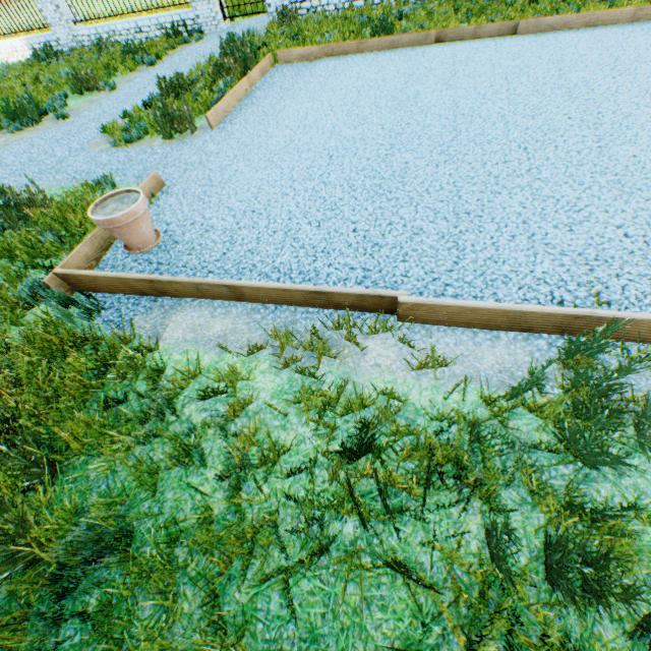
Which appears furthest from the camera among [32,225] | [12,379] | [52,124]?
[52,124]

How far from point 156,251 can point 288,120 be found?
9.38ft

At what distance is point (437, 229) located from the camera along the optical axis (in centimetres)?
272

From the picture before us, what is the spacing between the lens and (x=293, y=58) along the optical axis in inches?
264

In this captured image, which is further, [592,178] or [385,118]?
[385,118]

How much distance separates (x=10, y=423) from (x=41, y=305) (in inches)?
54.3

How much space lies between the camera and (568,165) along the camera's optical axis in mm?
3004

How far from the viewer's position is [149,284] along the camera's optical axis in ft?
9.00

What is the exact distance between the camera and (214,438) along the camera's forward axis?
6.80 ft

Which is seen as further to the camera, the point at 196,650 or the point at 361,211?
the point at 361,211

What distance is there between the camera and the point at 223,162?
4230 mm

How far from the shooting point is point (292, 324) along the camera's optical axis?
2.51 m

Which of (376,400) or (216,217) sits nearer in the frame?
(376,400)

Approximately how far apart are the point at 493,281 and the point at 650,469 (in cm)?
134

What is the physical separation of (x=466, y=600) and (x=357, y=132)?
446 centimetres

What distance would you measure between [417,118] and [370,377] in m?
3.58

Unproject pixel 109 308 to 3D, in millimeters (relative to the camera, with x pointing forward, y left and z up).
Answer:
(2936, 1949, 151)

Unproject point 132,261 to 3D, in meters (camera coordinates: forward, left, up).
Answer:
(3.25, 1.93, 0.64)

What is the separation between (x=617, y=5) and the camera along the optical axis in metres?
6.01

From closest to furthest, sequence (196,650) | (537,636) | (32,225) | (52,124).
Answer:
(537,636), (196,650), (32,225), (52,124)

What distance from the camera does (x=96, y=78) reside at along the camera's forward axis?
7695mm

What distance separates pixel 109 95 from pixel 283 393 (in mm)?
9260

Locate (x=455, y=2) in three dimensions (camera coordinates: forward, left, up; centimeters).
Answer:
(791, -315, 785)
